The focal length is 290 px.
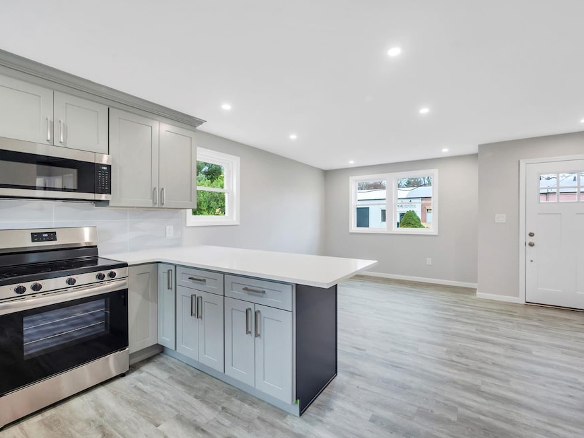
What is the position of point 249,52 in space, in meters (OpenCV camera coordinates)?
(-0.29, -1.18, 2.07)

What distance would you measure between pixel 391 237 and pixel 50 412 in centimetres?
553

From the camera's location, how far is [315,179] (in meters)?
6.58

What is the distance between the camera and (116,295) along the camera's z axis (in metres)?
2.38

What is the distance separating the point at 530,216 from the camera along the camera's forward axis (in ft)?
13.7

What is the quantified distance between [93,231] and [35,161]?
0.74m

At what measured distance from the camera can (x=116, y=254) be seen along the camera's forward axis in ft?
9.65

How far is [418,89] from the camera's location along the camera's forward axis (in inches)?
102

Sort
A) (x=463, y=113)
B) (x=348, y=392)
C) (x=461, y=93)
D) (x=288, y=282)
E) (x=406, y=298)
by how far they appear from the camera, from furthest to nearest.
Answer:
1. (x=406, y=298)
2. (x=463, y=113)
3. (x=461, y=93)
4. (x=348, y=392)
5. (x=288, y=282)

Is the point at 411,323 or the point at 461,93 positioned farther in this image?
the point at 411,323

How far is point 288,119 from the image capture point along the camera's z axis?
3.42 meters

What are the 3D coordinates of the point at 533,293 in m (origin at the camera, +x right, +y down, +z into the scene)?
(3.49, 1.07, 4.15)

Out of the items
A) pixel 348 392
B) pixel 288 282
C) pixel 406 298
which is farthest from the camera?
pixel 406 298

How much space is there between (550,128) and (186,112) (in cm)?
455

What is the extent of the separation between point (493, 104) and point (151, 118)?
349 centimetres

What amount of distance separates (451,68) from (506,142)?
2878 millimetres

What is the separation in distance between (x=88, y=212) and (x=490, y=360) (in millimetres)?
3927

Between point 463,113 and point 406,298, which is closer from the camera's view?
point 463,113

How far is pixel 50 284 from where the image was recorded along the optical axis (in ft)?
6.69

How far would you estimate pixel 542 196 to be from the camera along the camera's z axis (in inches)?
162

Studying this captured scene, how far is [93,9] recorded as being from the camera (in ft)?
5.55

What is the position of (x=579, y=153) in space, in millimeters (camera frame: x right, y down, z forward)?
(3911, -896, 3868)

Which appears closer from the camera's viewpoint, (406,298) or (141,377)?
(141,377)
